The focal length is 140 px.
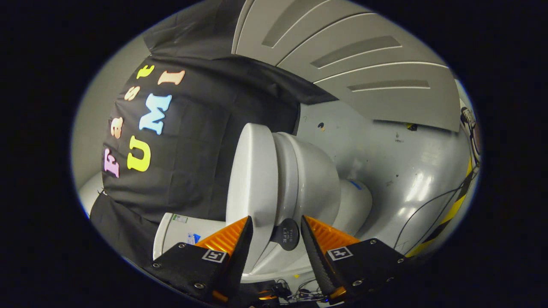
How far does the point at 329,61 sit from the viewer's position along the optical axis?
0.566 ft

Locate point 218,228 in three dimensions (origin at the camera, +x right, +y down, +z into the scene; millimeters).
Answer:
(-209, 276, 406)

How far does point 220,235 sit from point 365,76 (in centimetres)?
32.5

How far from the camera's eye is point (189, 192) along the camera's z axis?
907mm

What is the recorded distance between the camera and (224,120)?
2.920 ft

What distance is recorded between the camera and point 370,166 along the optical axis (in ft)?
1.281

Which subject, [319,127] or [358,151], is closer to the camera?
[358,151]

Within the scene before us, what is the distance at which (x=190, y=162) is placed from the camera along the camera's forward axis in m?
0.879

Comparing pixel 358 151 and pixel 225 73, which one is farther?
pixel 225 73

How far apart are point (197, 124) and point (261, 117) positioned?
1.537ft

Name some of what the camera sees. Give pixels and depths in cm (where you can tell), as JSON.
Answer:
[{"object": "black cloth wall", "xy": [206, 141], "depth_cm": 88.3}, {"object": "grey floor", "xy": [397, 171], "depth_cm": 29.6}, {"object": "white toilet lid", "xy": [252, 179]}, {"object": "white tank", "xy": [179, 231], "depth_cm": 31.3}, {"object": "seat", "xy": [285, 171]}, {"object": "grey panelled door", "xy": [364, 63]}]

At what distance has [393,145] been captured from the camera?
1.050ft

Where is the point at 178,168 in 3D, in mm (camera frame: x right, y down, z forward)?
(-749, 77, 861)

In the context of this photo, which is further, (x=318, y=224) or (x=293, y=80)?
(x=293, y=80)

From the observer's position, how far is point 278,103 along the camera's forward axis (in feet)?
3.204

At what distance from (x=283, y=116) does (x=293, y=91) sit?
0.766ft

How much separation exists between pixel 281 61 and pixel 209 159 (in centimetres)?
87.7

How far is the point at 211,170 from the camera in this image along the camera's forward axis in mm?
927
